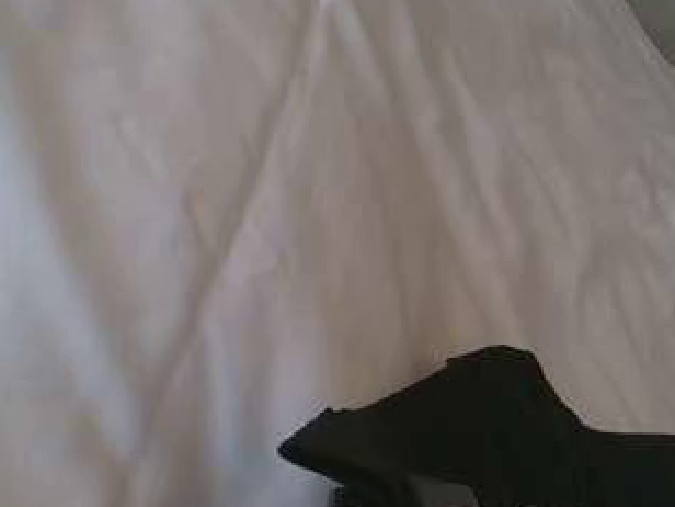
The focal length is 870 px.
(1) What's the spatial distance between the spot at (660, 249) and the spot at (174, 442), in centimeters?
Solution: Roughly 52.3 centimeters.
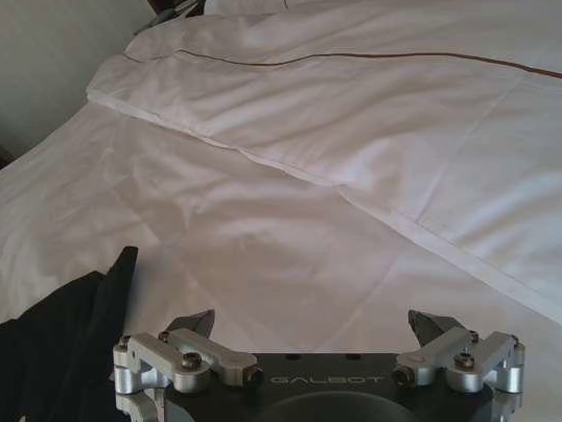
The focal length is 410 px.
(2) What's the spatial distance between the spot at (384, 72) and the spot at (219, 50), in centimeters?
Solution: Roughly 55.3 centimeters.
